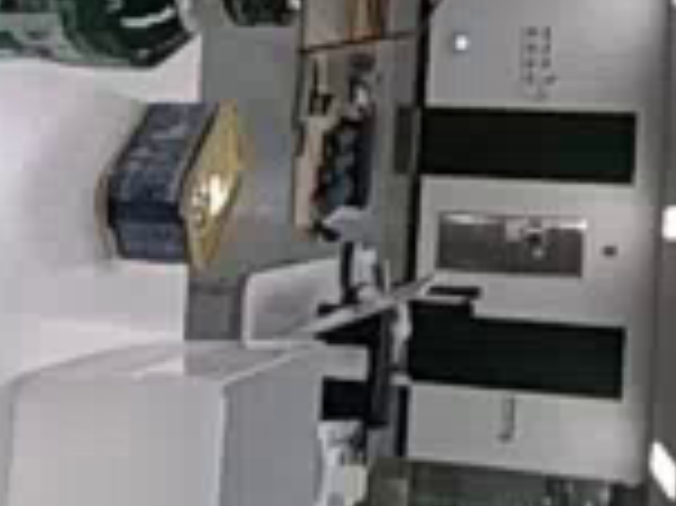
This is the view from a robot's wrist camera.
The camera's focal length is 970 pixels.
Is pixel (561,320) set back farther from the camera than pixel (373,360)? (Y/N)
Y
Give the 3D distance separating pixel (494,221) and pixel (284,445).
Measured point to point, pixel (494,221) and pixel (284,445) are 7.49 m apart.
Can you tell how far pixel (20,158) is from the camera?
From where the picture was taken, pixel (20,158) is about 0.38 m away.
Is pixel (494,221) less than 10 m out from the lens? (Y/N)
Y
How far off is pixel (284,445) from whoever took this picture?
Pixel (284,445) has a depth from the camera of 0.64 m.
